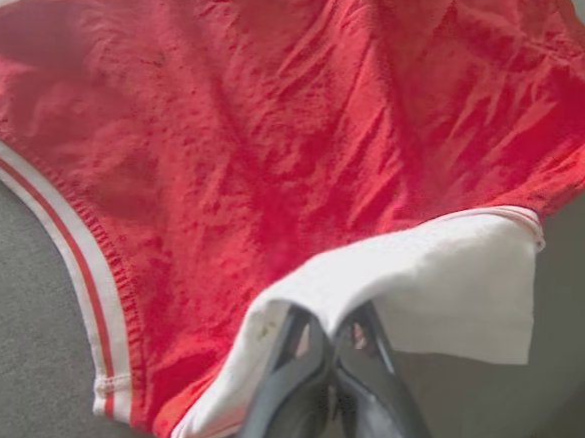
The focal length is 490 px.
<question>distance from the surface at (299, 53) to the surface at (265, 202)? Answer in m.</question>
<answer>0.106 meters</answer>
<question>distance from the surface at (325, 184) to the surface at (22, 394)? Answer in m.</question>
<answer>0.162 meters</answer>
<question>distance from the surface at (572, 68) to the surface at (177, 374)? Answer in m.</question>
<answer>0.330 meters</answer>
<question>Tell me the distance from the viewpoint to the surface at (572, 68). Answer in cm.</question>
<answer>33.7 centimeters</answer>
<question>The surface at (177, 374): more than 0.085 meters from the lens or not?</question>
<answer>Yes</answer>
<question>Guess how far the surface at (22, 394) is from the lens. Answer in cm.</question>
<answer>19.1 centimeters</answer>
